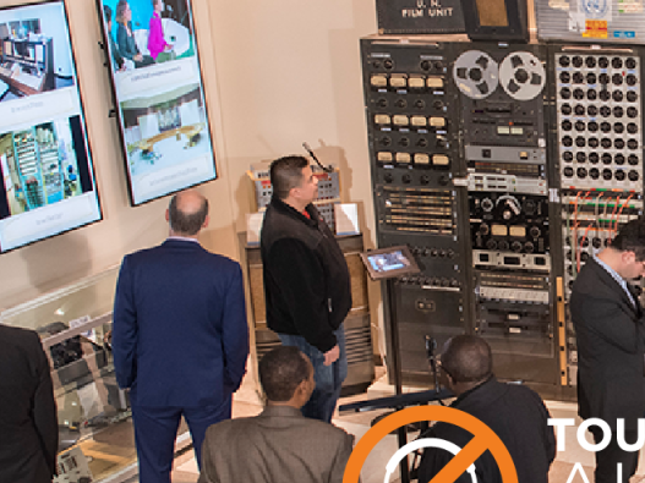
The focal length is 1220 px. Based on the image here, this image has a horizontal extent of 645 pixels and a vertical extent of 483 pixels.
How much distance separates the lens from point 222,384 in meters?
5.00

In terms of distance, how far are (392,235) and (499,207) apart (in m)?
0.68

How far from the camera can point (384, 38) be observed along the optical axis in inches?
261

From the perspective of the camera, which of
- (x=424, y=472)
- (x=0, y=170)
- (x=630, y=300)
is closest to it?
(x=424, y=472)

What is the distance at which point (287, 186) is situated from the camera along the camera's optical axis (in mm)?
5391

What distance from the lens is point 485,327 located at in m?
6.86

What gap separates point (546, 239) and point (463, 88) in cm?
91

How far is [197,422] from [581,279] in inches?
65.7

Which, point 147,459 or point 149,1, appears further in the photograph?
point 149,1

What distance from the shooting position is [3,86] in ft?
19.5

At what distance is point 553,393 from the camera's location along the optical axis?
6778 millimetres

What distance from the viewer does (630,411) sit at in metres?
4.46

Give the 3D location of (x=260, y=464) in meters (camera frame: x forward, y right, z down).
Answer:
(3.45, -0.18, 0.64)

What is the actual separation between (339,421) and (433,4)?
2319 mm

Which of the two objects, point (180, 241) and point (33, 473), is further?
point (180, 241)

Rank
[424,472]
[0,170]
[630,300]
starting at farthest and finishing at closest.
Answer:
[0,170], [630,300], [424,472]

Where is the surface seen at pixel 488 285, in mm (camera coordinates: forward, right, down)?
(6761, 918, 244)

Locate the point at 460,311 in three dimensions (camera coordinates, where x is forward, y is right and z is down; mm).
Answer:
(6887, 778, 394)

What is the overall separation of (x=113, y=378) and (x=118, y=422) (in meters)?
0.24

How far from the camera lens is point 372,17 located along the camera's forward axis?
23.2 ft

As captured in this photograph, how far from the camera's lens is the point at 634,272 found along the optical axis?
4467 millimetres

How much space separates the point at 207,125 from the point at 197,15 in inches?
27.7

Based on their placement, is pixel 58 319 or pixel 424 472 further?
pixel 58 319
